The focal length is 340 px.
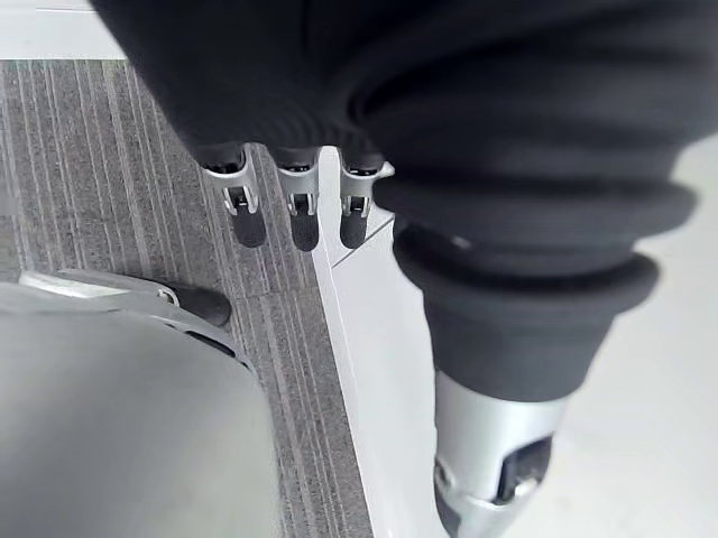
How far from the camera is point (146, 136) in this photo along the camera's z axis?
0.551 m

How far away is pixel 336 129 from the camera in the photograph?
0.262ft

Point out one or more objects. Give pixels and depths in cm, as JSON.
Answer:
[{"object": "grey striped carpet", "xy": [101, 181], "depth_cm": 52.1}]

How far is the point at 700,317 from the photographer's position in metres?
0.108

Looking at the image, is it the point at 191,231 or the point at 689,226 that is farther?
the point at 191,231

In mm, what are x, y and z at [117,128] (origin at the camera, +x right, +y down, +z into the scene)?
(-396, -237, 537)

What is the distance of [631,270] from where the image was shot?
61 millimetres

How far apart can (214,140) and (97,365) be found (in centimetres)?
7.8

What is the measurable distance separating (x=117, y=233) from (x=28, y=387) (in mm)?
528

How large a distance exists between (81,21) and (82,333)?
1.931 feet

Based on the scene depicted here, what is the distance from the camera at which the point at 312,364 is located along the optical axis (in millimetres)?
602

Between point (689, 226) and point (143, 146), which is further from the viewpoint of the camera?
point (143, 146)

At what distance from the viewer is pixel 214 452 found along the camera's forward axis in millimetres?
108

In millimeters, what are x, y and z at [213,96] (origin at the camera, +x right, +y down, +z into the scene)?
(-34, -40, 74)

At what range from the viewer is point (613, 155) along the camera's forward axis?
0.162 ft

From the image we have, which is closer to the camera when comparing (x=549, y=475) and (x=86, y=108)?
(x=549, y=475)

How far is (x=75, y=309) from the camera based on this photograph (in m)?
0.126

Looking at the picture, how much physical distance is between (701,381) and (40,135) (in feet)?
2.464
